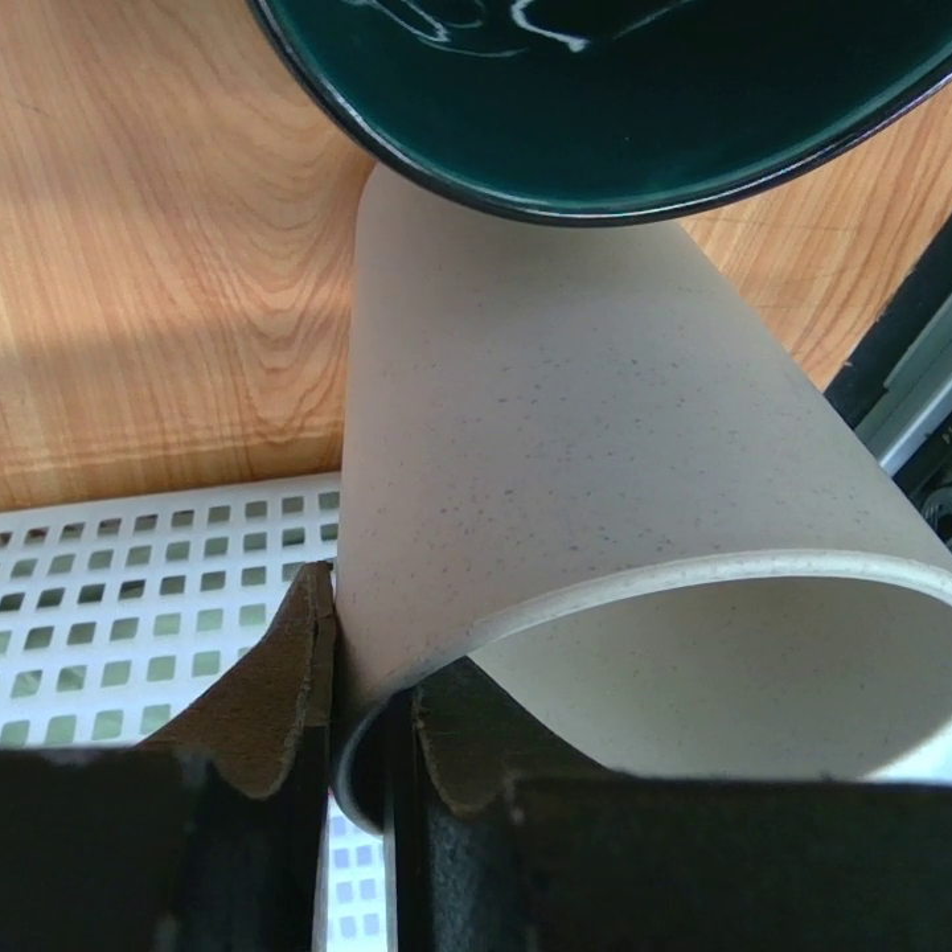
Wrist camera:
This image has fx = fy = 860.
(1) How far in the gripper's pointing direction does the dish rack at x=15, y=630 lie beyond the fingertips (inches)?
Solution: 1.0
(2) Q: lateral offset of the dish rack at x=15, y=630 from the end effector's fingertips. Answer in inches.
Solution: left: 3.4
